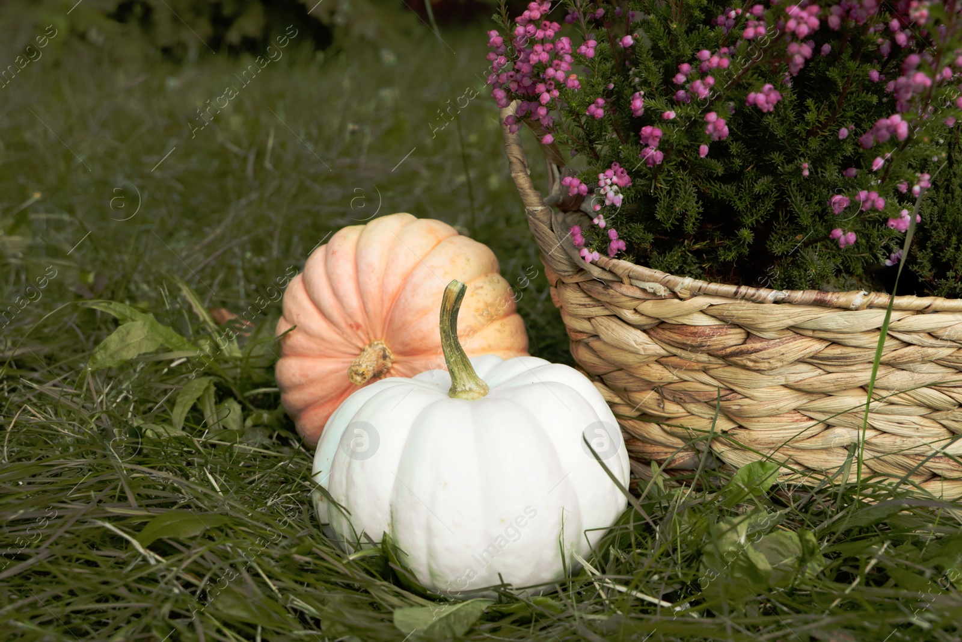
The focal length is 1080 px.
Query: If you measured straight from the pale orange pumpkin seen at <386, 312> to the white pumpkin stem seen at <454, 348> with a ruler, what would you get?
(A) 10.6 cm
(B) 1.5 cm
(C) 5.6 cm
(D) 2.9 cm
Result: (A) 10.6 cm
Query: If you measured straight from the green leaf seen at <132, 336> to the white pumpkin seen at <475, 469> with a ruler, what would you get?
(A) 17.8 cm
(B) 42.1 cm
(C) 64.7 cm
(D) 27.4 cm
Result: (D) 27.4 cm
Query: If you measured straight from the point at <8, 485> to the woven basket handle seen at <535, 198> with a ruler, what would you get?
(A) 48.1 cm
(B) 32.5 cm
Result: (B) 32.5 cm
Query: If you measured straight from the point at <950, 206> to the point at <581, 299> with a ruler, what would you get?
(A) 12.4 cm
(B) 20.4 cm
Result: (B) 20.4 cm
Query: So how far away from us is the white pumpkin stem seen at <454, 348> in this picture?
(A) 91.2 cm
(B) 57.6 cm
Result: (B) 57.6 cm
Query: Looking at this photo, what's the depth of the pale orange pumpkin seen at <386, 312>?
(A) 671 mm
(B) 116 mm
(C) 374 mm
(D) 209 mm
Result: (A) 671 mm
